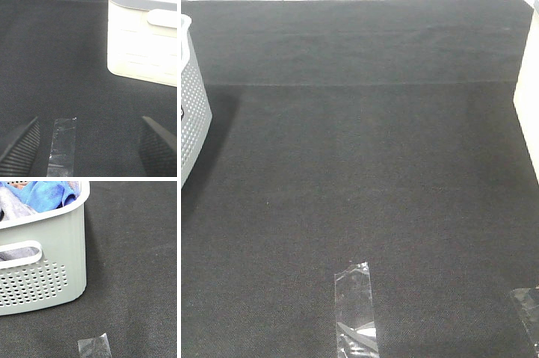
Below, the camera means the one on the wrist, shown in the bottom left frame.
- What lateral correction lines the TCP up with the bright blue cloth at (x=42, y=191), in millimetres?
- 58 millimetres left.
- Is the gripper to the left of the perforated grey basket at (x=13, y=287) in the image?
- No.
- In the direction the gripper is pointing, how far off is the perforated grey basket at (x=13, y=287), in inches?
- 9.4 inches.
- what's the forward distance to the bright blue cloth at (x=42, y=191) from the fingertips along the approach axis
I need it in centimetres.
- 43.0 centimetres.
